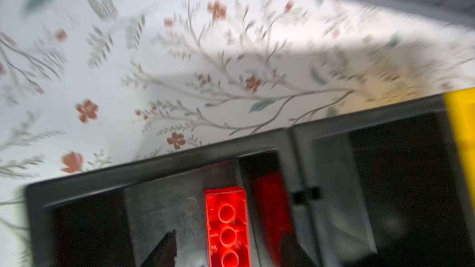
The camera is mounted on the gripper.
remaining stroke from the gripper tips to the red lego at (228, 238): 2.8 cm.
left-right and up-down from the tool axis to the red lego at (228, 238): 0.1 cm to the right and 3.6 cm down.
